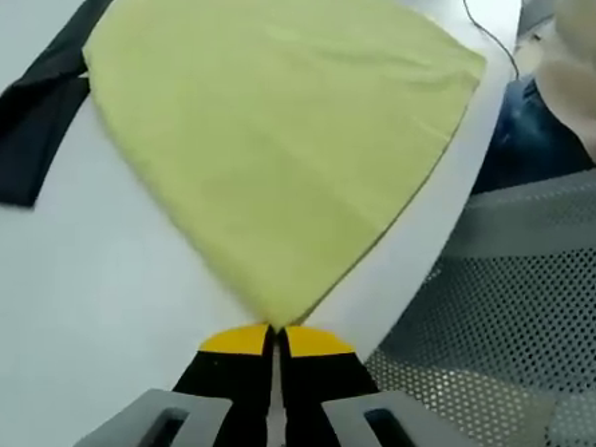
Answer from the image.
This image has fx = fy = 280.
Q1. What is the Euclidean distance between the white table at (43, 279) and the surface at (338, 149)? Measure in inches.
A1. 7.7 inches

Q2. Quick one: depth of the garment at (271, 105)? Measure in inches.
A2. 6.8 inches

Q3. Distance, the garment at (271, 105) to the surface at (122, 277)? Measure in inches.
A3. 5.4 inches

